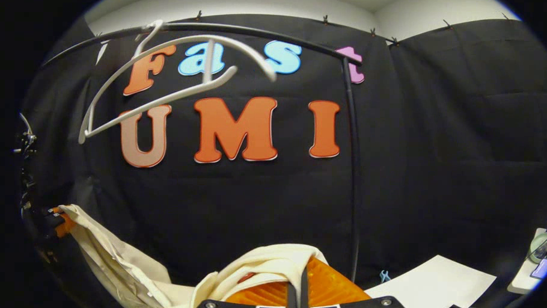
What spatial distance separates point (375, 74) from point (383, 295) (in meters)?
1.320

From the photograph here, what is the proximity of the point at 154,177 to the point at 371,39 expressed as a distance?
1.673 meters

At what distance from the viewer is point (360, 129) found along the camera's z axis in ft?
3.159

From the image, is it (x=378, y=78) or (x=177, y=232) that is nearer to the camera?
(x=177, y=232)

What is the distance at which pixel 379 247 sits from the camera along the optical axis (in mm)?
970

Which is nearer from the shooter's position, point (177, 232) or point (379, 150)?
point (177, 232)

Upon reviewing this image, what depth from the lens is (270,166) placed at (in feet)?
2.846

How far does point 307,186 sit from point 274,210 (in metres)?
0.205

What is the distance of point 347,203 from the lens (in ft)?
3.022

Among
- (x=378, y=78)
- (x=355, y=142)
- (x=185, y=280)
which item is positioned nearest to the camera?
(x=355, y=142)

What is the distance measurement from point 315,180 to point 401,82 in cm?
100.2

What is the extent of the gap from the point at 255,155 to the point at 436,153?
39.82 inches

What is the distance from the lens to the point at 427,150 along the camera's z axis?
0.881 m

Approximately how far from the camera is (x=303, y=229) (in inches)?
34.58

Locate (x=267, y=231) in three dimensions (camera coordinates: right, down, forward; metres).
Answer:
(-0.037, 0.419, 0.852)

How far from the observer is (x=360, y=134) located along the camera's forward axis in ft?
3.150

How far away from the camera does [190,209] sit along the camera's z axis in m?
0.813

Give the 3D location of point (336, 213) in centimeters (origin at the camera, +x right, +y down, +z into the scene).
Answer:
(32.0, 34.8, 90.9)

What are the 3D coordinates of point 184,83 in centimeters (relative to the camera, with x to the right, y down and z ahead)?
(-43.9, -39.3, 81.4)

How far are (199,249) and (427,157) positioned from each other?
139.6 cm

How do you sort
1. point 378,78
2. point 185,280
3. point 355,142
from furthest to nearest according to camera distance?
point 378,78 > point 185,280 > point 355,142

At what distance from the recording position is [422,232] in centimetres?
82.0

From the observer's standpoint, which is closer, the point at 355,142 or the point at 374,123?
the point at 355,142
